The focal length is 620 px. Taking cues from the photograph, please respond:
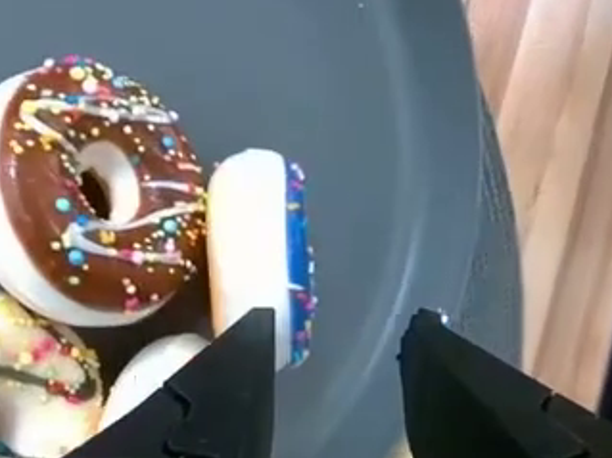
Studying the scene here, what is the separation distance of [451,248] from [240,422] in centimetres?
15.9

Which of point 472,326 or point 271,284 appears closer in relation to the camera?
point 271,284

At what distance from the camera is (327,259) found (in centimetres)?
19.2

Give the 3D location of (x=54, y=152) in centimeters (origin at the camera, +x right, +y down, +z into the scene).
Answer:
(-4.2, -1.3, 10.3)

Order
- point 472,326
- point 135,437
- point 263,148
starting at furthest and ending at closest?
point 472,326 → point 263,148 → point 135,437

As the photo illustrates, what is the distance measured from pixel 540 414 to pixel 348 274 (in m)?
0.13

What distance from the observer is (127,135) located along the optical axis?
4.53 inches

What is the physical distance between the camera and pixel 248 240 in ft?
0.41

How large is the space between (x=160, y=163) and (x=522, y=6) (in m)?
0.21

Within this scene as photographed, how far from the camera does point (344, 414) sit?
0.20 m

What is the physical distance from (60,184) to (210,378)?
47 mm

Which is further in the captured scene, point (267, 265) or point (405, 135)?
point (405, 135)

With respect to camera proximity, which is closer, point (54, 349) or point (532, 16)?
point (54, 349)

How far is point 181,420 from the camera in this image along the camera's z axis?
0.07 m

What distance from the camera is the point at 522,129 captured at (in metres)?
0.28

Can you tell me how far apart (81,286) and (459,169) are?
0.15m

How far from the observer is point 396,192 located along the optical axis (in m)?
0.21

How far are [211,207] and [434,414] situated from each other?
6.3cm

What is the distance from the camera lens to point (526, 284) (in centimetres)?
29.3

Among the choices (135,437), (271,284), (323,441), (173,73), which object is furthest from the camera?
(323,441)

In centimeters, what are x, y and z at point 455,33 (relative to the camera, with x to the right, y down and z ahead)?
(4.8, -6.3, 20.0)

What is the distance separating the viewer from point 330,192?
0.19 m

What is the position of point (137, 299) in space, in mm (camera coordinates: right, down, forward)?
(-30, 13, 110)
